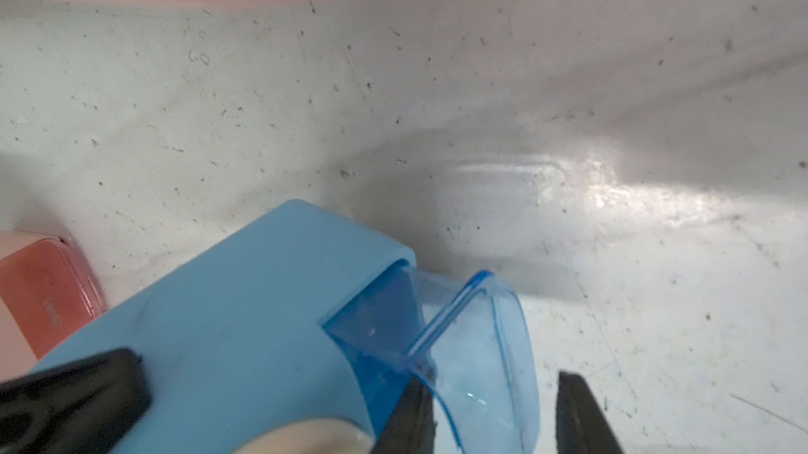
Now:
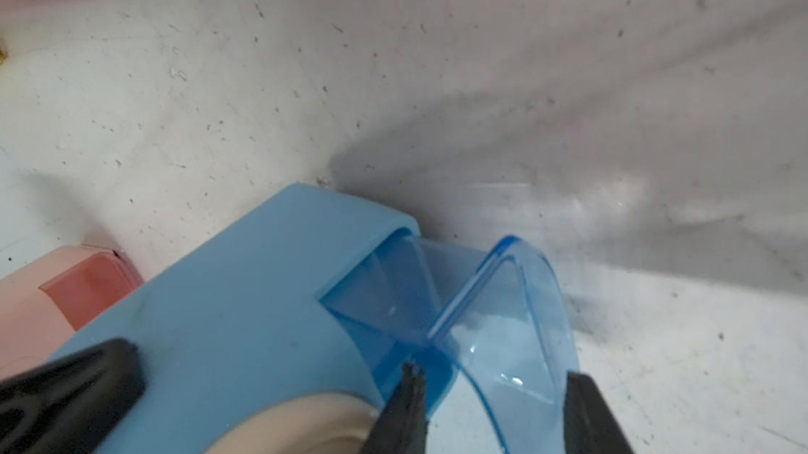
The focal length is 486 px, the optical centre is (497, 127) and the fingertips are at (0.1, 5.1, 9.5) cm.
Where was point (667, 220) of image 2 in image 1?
[677, 217]
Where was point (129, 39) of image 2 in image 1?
[145, 17]
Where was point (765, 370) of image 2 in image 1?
[740, 345]
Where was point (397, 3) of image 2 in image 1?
[461, 16]
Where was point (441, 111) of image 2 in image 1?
[486, 114]
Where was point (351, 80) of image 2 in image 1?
[398, 79]
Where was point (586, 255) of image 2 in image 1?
[601, 247]
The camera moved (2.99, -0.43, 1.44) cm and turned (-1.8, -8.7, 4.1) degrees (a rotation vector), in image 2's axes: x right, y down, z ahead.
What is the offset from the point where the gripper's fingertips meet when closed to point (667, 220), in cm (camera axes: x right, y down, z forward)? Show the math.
Match in image 1: (677, 217)
Lens distortion: small
Corrected for the turn = (677, 217) rotated by (1.8, 8.7, -4.1) degrees = (771, 191)
Parallax in x = 771 - 667 = 104 px
Pixels from centre = 771 - 497 = 274 px
Depth = (focal length * move right - pixels from centre * move ahead) / parallax = (486 * 2.99 - 274 * 1.44) / 104 = (1453.14 - 394.56) / 104 = 1058.58 / 104 = 10.2 cm
Right of the camera: about 3.6 cm
Down from the camera: about 1.8 cm
From the fingertips = (right, down, depth) - fingertips = (3.6, 1.8, 10.2) - (0.1, 5.1, 9.5) = (3.5, -3.3, 0.7) cm
Between the fingers? no
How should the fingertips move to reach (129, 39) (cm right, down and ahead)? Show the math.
Match in image 1: (145, 17)
Lens distortion: small
Corrected for the turn = (145, 17) rotated by (1.8, 8.7, -4.1) degrees = (239, 32)
Parallax in x = 239 - 129 = 110 px
Pixels from centre = 239 - 497 = -258 px
Depth = (focal length * move right - pixels from centre * move ahead) / parallax = (486 * 2.99 - (-258) * 1.44) / 110 = (1453.14 - (-371.52)) / 110 = 1824.66 / 110 = 16.6 cm
Right of the camera: about -12.6 cm
Down from the camera: about -2.8 cm
From the fingertips = (right, down, depth) - fingertips = (-12.6, -2.8, 16.6) - (0.1, 5.1, 9.5) = (-12.7, -7.9, 7.1) cm
Between the fingers? no
